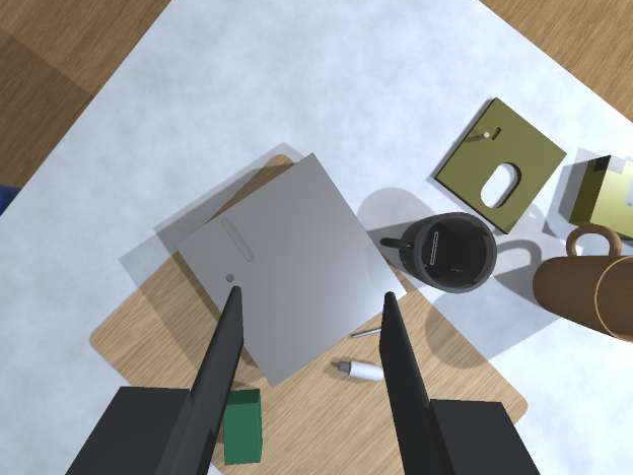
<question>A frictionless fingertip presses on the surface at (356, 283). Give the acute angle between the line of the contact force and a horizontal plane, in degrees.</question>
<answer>90</answer>
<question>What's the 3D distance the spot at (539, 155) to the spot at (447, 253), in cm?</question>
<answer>16.5</answer>
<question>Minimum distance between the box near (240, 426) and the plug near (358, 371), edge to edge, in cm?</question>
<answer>9.5</answer>
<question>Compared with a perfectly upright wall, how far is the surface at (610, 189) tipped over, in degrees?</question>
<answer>90</answer>
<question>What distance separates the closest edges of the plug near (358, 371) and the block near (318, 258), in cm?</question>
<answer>3.1</answer>
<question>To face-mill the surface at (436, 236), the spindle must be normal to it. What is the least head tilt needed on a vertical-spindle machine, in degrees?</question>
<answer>0</answer>
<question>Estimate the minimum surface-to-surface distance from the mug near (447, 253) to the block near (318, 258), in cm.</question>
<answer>0.6</answer>
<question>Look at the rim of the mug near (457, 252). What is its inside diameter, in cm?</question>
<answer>7.5</answer>
